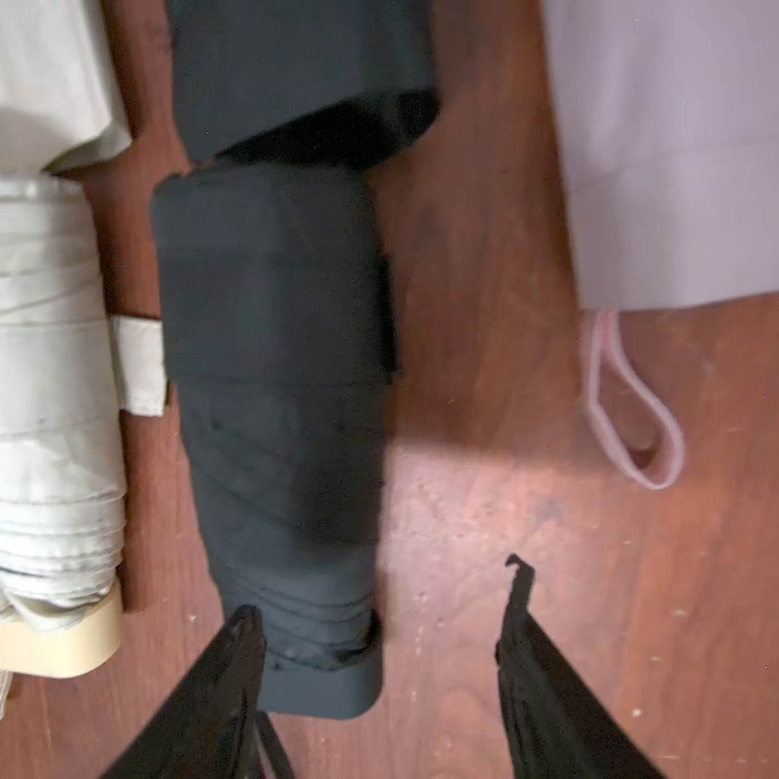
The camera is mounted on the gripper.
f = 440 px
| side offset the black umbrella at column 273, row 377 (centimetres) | 3.0 to the left |
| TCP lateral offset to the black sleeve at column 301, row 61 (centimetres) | 2.0 to the left |
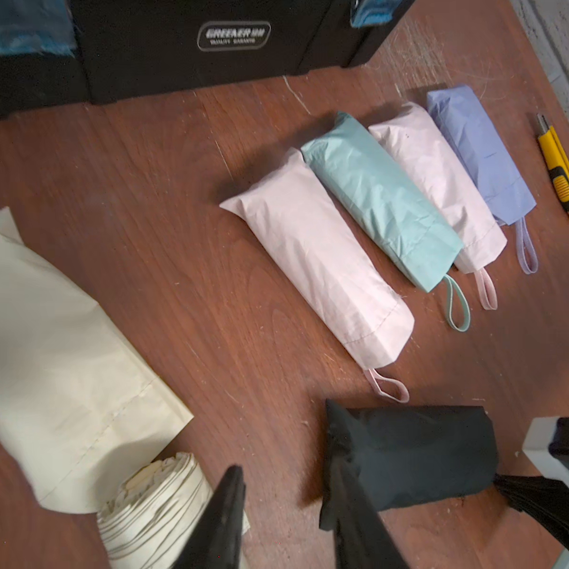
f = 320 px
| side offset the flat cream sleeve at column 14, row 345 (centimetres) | 15.7 to the left |
